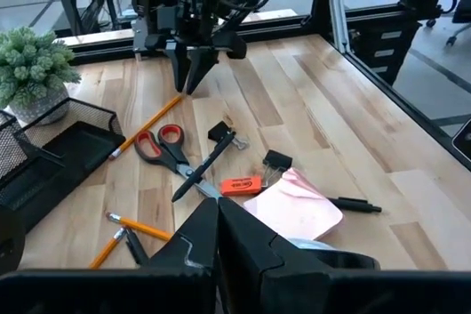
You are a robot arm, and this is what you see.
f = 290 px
Operator: A person facing toward the camera: which side of the orange eraser is the scissors on for them, right or left?
Robot: right
Operator: If I crop a thin strip at a time from the left side, which of the scissors or the orange eraser stays in the picture longer?
Robot: the orange eraser
